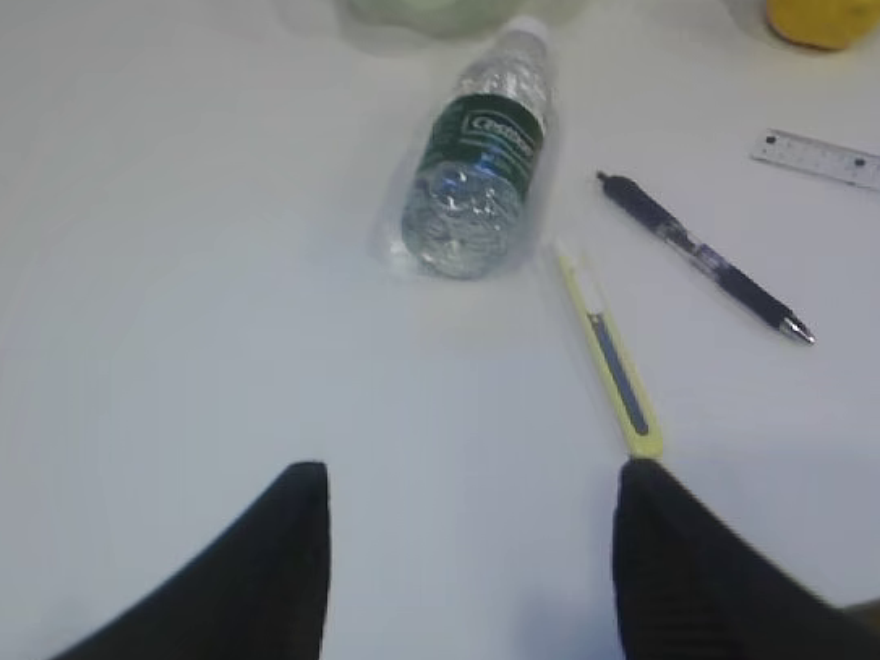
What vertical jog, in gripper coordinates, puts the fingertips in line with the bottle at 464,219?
You'd move 2.6 centimeters down.

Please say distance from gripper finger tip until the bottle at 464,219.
My estimate: 27.5 centimeters.

